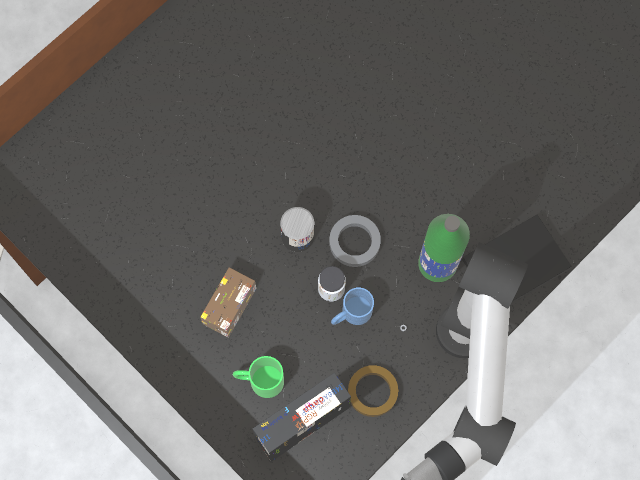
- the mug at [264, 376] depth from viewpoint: 277 cm
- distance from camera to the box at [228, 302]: 275 cm
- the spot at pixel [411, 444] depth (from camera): 365 cm
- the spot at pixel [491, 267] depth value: 231 cm
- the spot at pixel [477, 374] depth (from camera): 237 cm
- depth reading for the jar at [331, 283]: 274 cm
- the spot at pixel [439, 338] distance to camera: 277 cm
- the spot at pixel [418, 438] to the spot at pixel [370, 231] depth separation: 81 cm
